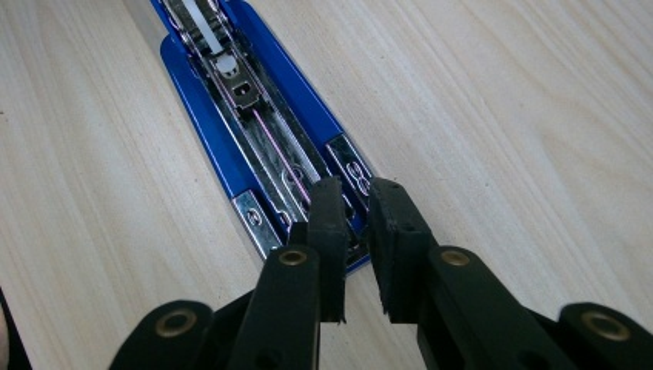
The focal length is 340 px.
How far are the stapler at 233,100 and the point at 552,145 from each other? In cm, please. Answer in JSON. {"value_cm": 13.8}
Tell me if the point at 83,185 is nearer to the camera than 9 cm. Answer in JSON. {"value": false}
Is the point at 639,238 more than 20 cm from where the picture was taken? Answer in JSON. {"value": false}
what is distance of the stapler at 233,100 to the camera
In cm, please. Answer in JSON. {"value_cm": 12.4}
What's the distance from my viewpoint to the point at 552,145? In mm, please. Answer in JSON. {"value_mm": 148}
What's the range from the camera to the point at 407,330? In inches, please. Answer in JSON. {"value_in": 5.4}
